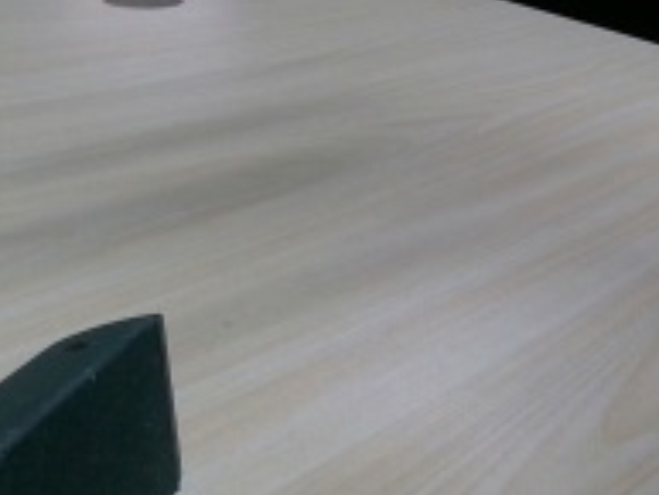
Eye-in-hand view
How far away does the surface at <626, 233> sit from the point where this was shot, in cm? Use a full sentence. The depth at the surface at <626, 233> is 25.3 cm.
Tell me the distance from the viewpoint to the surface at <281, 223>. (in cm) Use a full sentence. The depth at the surface at <281, 223> is 25.6 cm.
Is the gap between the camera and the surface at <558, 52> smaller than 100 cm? Yes.
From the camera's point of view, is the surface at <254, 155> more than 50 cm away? No.
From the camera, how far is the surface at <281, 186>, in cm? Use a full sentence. In camera coordinates, the surface at <281, 186> has a depth of 28.3 cm.
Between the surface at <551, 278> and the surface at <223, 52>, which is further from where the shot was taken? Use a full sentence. Between the surface at <223, 52> and the surface at <551, 278>, the more distant from the lens is the surface at <223, 52>.
